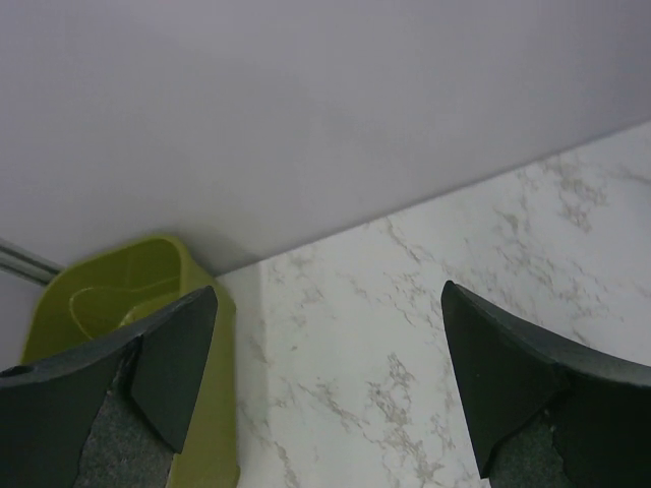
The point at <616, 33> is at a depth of 45 cm.
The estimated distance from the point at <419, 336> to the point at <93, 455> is 51 cm.
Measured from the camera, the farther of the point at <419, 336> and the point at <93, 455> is the point at <419, 336>.
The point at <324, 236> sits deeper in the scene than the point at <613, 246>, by 17 cm.
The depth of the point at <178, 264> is 64 cm.
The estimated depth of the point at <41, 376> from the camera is 7 cm.
